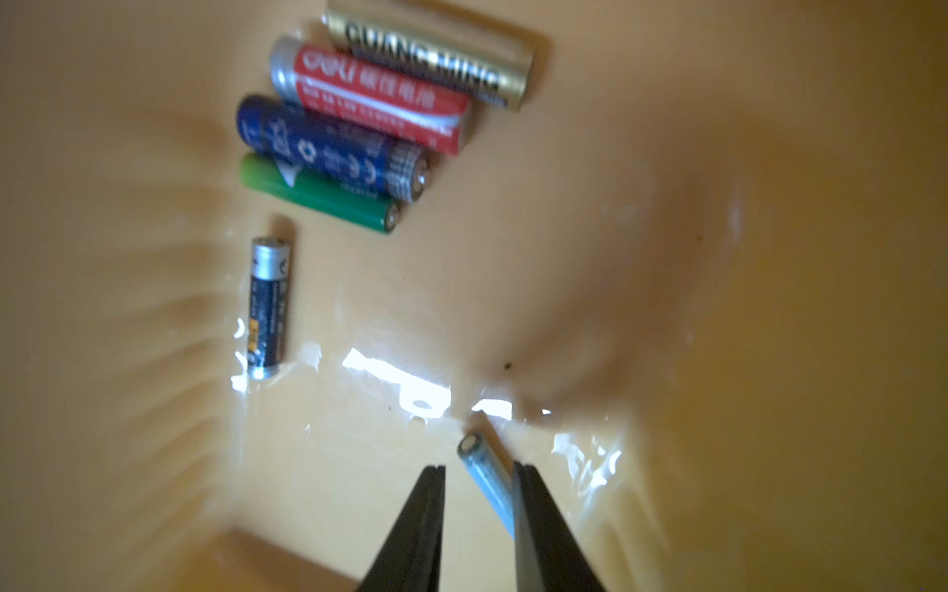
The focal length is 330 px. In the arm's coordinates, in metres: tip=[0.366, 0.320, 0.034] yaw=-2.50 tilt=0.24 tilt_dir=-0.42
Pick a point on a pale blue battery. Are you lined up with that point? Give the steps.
Pale blue battery: pixel (485, 472)
Going straight down, the gripper lands at: (479, 446)
Gap right in the image: about 0.001 m
Gap up in the image: about -0.008 m
Image right, in the arm's axes = (cos(yaw), sin(yaw)) = (cos(-2.50), sin(-2.50)) = (-0.801, -0.598)
Image up, in the arm's axes = (-sin(yaw), cos(yaw)) = (0.598, -0.801)
Move = gap right * image right + gap up * image up = 0.001 * (-0.801, -0.598) + (-0.008) * (0.598, -0.801) = (-0.006, 0.006) m
New position = tip + move = (0.366, 0.320) + (-0.006, 0.006) = (0.360, 0.326) m
Distance to move = sqrt((-0.006)^2 + 0.006^2) = 0.008 m
Lined up (within 0.02 m)? 0.008 < 0.02, so yes
